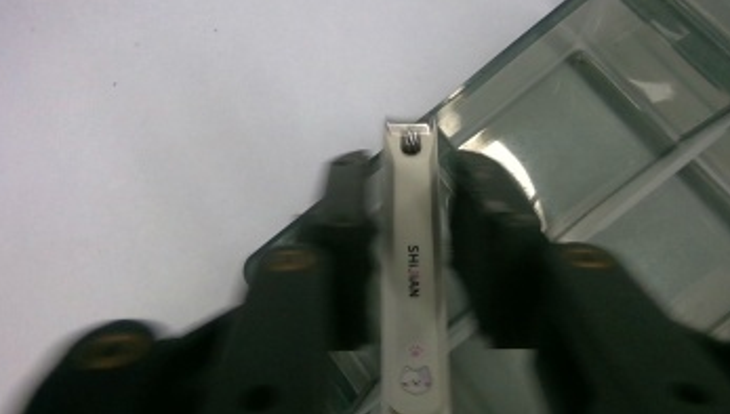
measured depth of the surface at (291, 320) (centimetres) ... 6.2
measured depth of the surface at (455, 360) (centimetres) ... 14.8
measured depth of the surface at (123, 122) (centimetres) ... 18.7
